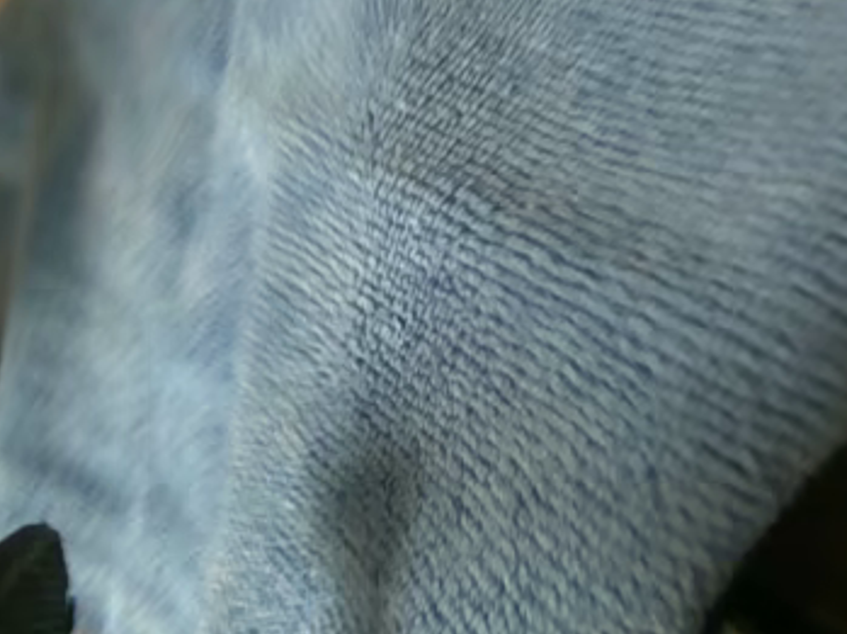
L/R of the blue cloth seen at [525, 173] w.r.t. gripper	right
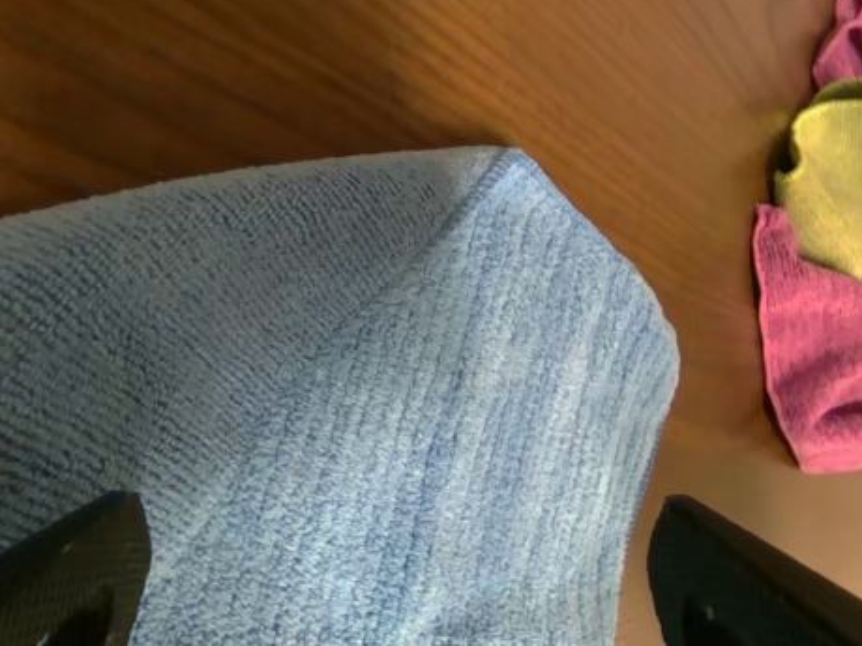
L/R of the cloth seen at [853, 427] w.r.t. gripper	right
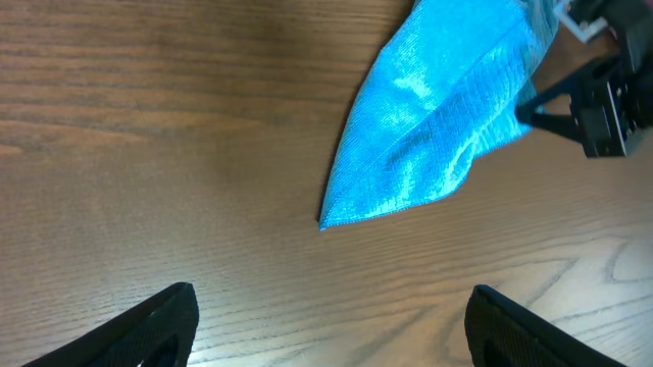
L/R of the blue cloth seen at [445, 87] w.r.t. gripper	right
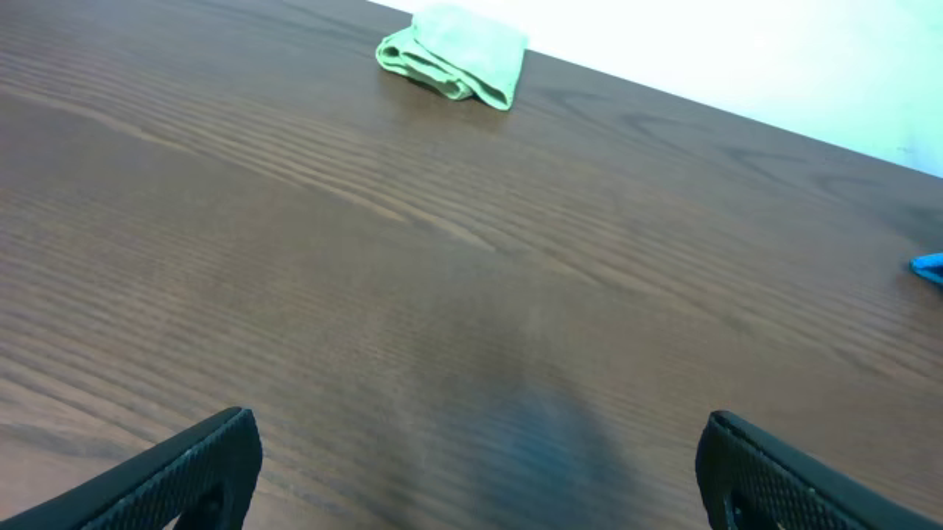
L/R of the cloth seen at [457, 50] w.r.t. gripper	left
